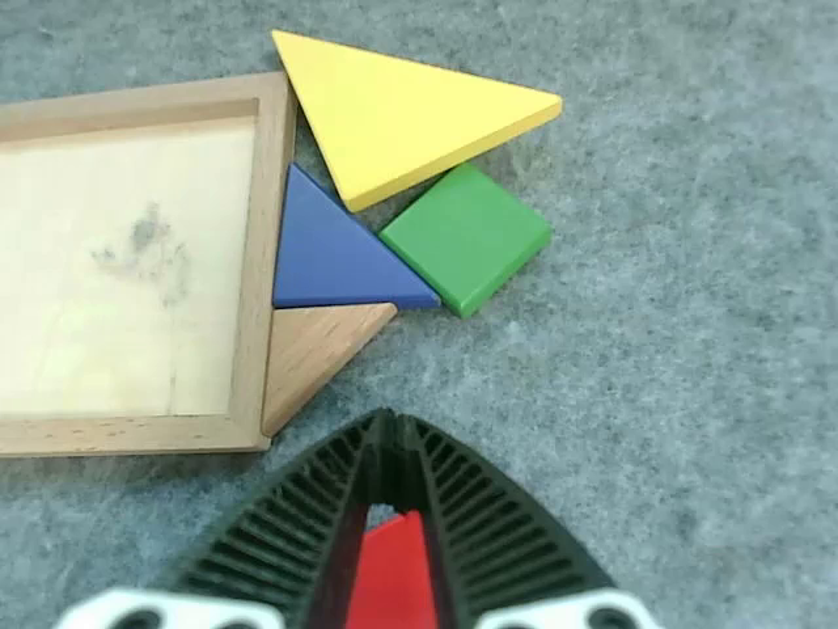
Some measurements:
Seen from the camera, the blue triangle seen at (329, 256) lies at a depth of 0.167 m.
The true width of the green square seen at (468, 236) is 0.034 m.
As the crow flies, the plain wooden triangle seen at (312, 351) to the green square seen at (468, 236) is 0.053 m.
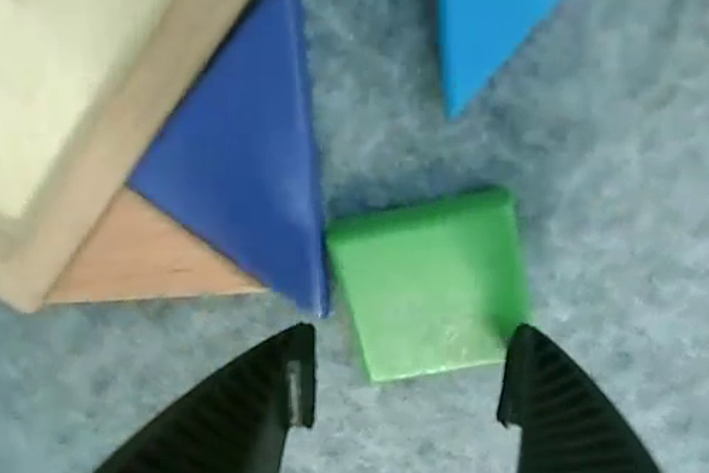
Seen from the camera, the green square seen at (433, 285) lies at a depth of 0.121 m.
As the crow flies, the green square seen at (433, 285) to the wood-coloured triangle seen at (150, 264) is 0.055 m.
